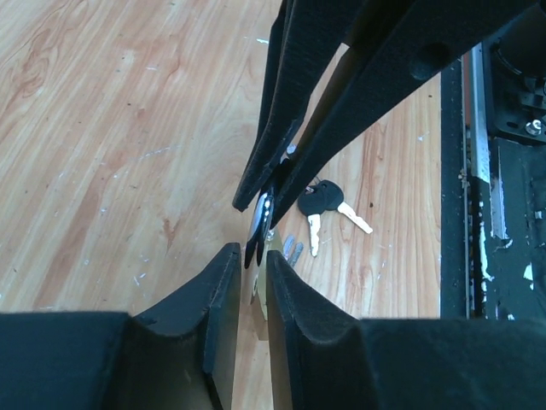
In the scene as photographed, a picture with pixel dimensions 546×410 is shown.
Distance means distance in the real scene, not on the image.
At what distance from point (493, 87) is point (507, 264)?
0.589ft

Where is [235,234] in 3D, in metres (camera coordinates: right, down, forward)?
(-0.028, 0.022, 0.271)

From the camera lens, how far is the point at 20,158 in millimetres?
272

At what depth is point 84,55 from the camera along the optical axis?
325 millimetres

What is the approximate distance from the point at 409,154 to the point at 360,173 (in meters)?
0.053

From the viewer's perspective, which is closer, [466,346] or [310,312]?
[466,346]

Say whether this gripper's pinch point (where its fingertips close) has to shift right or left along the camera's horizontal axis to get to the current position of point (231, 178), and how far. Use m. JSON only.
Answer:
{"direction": "left", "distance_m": 0.023}

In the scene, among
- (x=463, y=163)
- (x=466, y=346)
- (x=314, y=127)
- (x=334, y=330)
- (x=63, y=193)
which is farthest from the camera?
(x=463, y=163)

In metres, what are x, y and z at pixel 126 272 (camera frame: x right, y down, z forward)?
(-0.101, 0.047, 0.247)

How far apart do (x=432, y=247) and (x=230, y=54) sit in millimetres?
248

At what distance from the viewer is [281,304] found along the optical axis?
0.291ft

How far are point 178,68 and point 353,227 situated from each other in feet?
0.690

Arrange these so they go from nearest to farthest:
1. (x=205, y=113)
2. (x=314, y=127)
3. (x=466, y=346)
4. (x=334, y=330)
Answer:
(x=466, y=346)
(x=334, y=330)
(x=314, y=127)
(x=205, y=113)

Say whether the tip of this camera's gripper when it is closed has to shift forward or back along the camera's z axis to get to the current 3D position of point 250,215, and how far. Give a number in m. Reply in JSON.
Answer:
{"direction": "forward", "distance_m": 0.130}

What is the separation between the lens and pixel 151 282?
0.810 ft

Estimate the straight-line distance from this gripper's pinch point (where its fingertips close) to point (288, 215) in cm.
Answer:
13.7

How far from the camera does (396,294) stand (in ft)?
0.884

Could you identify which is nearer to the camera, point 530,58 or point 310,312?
point 310,312

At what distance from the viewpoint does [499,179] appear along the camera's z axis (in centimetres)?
33.0

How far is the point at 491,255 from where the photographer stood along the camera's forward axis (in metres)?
0.295

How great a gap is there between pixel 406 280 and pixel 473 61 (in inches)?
10.22

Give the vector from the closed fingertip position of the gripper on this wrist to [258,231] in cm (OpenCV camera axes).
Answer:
(0.4, -1.1, -1.7)

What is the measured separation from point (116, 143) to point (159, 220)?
0.255 feet

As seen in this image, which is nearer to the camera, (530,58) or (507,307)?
(507,307)

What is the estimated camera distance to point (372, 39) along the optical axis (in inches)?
3.69

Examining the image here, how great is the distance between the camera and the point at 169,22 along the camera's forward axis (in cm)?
35.8

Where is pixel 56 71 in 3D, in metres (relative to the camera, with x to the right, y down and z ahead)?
(-0.191, -0.118, 0.313)
